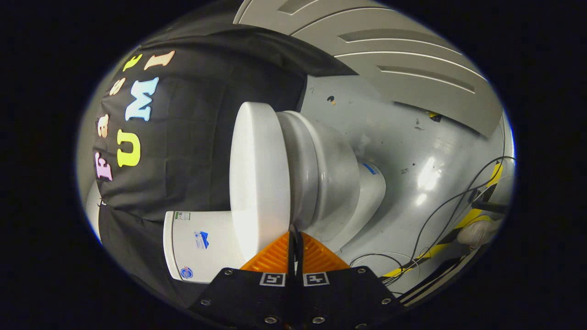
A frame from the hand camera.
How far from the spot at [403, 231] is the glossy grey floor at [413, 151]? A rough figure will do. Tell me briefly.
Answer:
That's roughly 12 in.
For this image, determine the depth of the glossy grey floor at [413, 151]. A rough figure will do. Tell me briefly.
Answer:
Its depth is about 15 in.
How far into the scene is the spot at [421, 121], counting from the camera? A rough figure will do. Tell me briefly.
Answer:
About 13 in from the camera.
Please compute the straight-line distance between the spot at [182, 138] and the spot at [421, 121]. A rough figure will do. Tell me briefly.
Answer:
That's roughly 50 in.
